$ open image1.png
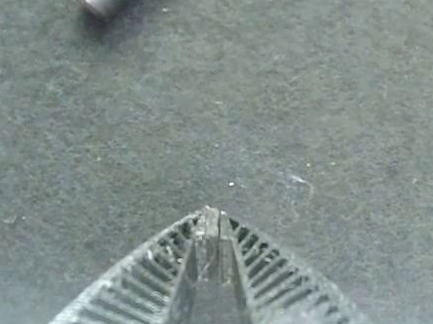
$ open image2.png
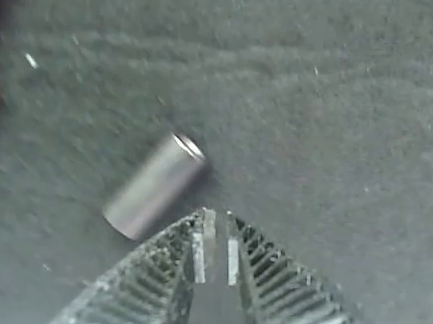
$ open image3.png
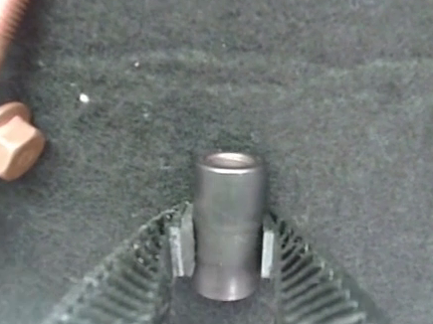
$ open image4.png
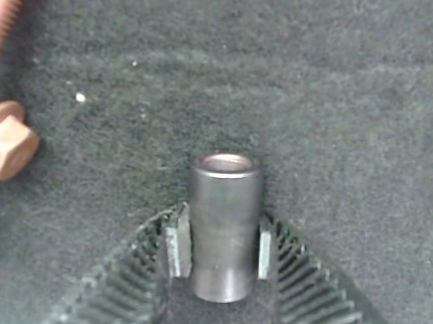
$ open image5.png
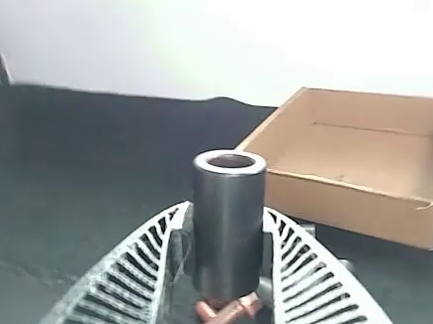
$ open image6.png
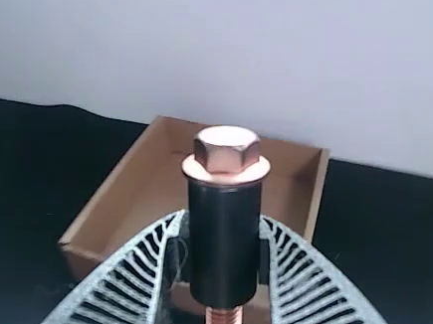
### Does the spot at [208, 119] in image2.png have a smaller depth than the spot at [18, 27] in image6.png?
yes

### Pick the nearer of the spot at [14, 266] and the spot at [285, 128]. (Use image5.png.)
the spot at [14, 266]

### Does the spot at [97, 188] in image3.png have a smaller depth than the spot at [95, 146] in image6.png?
yes

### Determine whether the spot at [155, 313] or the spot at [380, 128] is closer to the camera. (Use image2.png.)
the spot at [155, 313]

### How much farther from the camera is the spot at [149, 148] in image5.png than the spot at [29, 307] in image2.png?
30.2 cm

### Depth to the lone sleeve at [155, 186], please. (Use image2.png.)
14.9 cm

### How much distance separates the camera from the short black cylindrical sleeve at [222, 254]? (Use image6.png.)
11.8 cm

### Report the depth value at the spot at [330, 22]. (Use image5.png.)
44.8 cm

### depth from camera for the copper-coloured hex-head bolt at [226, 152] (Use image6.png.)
10.8 cm

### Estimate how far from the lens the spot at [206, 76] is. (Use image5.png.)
56.1 cm

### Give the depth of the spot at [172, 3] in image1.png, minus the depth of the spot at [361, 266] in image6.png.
-17.5 cm

